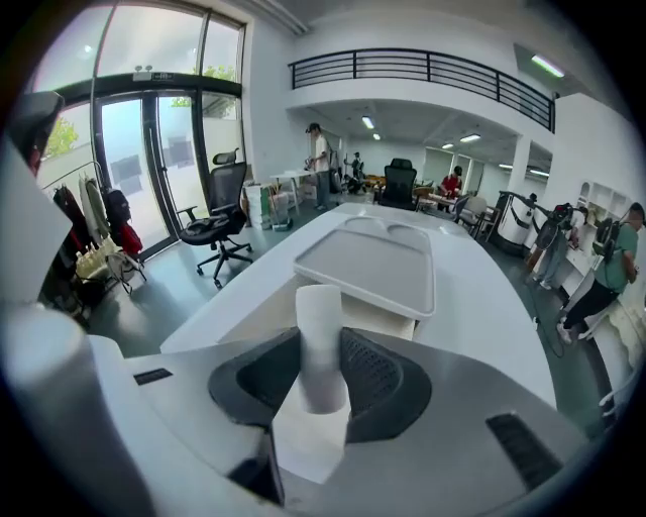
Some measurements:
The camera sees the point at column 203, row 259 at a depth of 1.59 m.
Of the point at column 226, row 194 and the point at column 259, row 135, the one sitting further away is the point at column 259, row 135.
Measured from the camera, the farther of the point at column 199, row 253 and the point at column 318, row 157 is the point at column 318, row 157.
